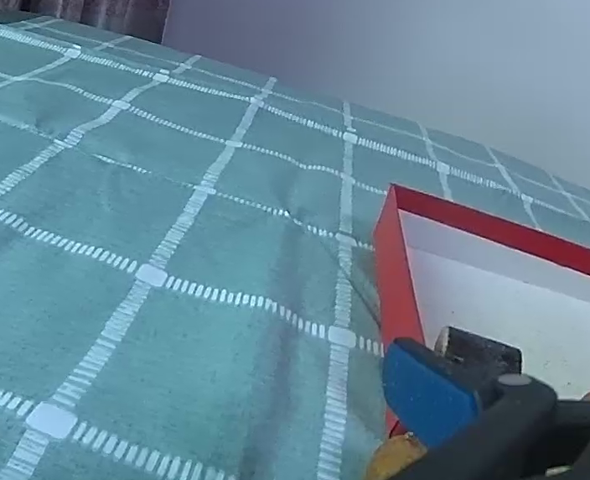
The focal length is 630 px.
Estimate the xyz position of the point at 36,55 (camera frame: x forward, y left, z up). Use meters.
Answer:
(0.495, 0.223, 0.161)

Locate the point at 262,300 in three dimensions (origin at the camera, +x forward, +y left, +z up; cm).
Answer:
(27.0, 1.4, -2.6)

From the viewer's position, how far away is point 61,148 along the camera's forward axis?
0.34m

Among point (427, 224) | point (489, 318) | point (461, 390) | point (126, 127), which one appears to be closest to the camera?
point (461, 390)

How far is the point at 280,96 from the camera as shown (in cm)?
62.3

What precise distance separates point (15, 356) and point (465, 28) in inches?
43.59

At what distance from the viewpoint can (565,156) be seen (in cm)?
112.6

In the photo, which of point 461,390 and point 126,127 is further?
point 126,127

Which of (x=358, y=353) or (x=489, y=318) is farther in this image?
(x=489, y=318)

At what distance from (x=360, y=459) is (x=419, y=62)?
3.508 ft

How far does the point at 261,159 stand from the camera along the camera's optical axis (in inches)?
16.95

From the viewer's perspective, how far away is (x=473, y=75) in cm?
113.8

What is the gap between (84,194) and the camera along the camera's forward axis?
0.30 metres

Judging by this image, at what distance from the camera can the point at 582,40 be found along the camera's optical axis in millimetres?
1048

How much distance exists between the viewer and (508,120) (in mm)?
1143

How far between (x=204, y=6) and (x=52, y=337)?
118.9cm

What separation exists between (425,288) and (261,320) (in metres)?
0.11

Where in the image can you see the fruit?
[390, 458]
